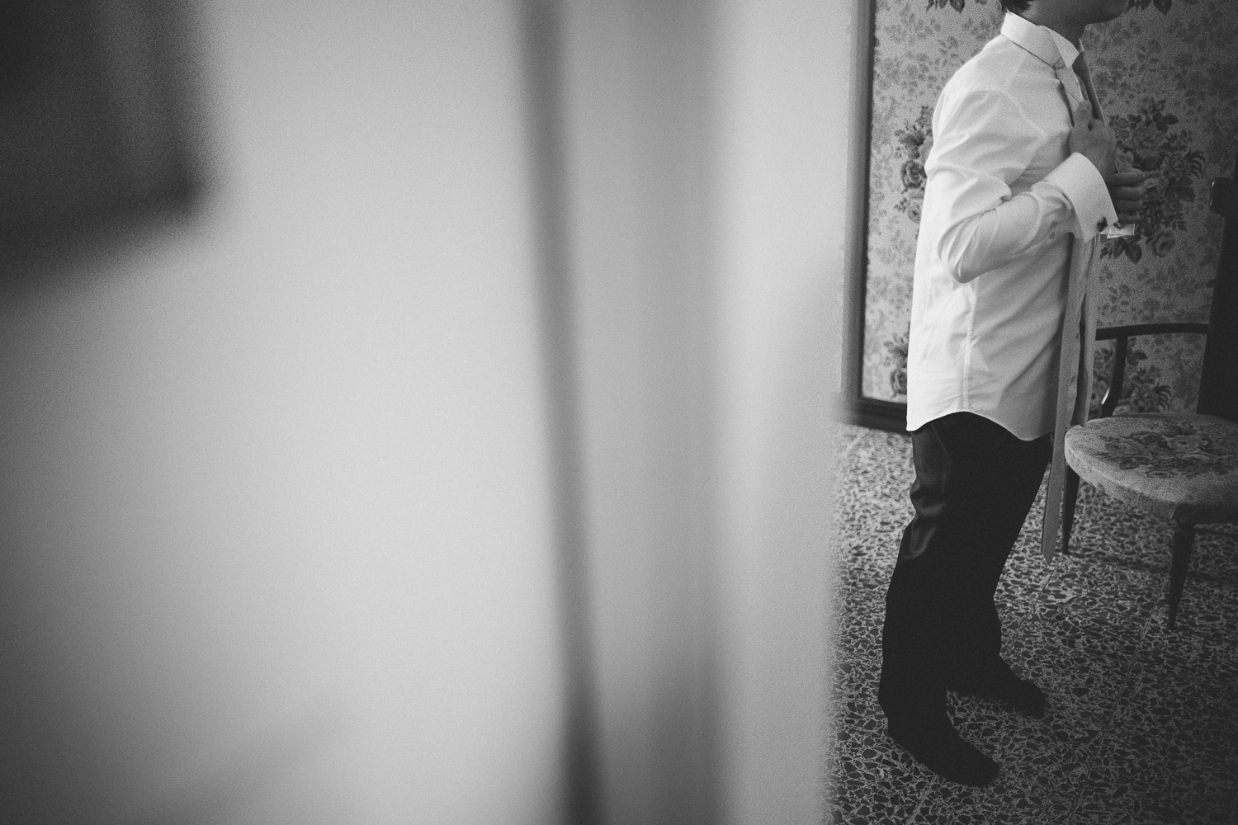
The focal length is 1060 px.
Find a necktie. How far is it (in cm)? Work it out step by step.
Pixel: (1070, 334)
Opposite edges: (1051, 557), (1081, 52)
Size in pixels = sqrt((1081 - 1051)^2 + (557 - 52)^2) = 506 px
True size: about 107.4 cm
Depth = focal length * true size / size in pixels = 1060 * 107.4 / 506 = 225.0 cm
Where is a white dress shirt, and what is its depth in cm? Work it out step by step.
Pixel: (1000, 237)
Opposite edges: (978, 414), (1027, 21)
Size in pixels = sqrt((1027 - 978)^2 + (414 - 21)^2) = 396 px
True size: about 78.5 cm
Depth = focal length * true size / size in pixels = 1060 * 78.5 / 396 = 210.1 cm
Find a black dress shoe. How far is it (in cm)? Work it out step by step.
Pixel: (943, 751)
Opposite edges: (889, 720), (993, 778)
Size in pixels = sqrt((993 - 889)^2 + (778 - 720)^2) = 119 px
True size: about 27.6 cm
Depth = focal length * true size / size in pixels = 1060 * 27.6 / 119 = 245.8 cm
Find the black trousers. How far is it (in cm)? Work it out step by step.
Pixel: (955, 557)
Opposite edges: (910, 718), (989, 421)
Size in pixels = sqrt((989 - 910)^2 + (718 - 421)^2) = 307 px
True size: about 68.1 cm
Depth = focal length * true size / size in pixels = 1060 * 68.1 / 307 = 235.1 cm
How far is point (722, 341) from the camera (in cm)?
132.4
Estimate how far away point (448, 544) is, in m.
1.09
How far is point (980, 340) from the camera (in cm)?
219.3
